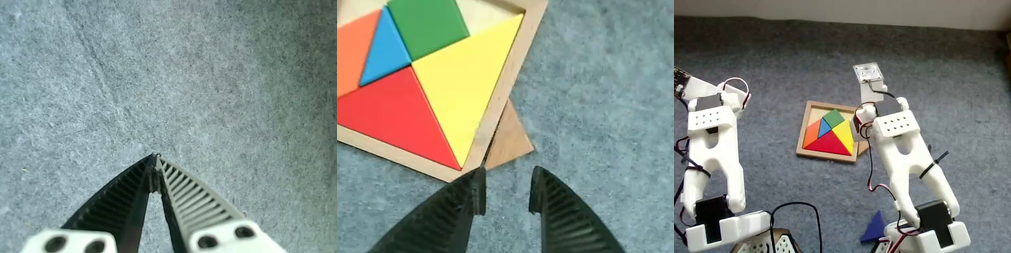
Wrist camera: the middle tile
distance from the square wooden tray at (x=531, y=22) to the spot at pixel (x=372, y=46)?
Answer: 9.0 cm
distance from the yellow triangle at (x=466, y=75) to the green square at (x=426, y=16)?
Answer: 3.8 cm
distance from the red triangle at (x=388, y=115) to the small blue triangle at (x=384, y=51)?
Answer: 3.7 cm
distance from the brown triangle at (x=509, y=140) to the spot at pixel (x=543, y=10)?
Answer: 7.5 cm
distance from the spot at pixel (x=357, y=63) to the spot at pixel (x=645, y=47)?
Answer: 16.6 cm
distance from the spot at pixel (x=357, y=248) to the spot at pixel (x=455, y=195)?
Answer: 13.8 cm
